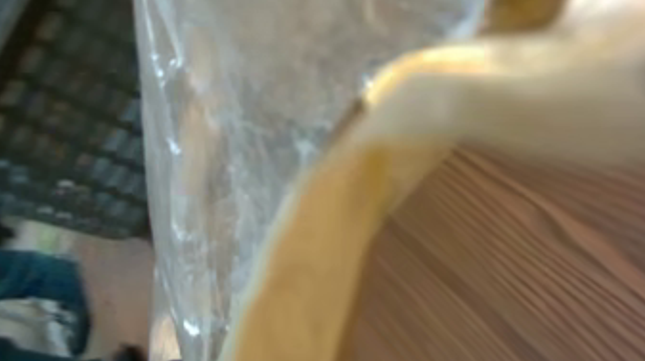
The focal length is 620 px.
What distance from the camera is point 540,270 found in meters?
0.39

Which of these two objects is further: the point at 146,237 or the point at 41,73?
the point at 146,237

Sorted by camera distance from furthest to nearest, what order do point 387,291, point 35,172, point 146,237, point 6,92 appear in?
point 146,237
point 35,172
point 6,92
point 387,291

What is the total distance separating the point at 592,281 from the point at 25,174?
1.582ft

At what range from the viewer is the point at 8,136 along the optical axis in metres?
0.54

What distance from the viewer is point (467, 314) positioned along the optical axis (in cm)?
41.0

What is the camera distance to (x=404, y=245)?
467 mm

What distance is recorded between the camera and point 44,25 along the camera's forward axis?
0.50m

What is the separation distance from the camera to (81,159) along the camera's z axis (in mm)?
595

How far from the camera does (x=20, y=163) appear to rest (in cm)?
55.7

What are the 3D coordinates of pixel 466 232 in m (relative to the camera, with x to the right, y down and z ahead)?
(0.094, 0.035, 0.436)

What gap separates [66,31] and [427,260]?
1.172 ft

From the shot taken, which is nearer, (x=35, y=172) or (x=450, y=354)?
(x=450, y=354)

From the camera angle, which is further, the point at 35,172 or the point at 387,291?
the point at 35,172

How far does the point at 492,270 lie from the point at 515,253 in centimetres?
1.8

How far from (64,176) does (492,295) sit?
0.42 meters

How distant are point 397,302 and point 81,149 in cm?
34.2

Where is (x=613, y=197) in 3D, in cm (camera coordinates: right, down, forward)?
(16.4, 1.0, 38.0)

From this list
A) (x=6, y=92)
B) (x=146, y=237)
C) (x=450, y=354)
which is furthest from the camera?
(x=146, y=237)

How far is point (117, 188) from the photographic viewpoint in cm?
64.0

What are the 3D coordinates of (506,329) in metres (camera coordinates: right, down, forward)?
(0.107, 0.089, 0.389)

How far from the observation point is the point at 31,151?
0.56m
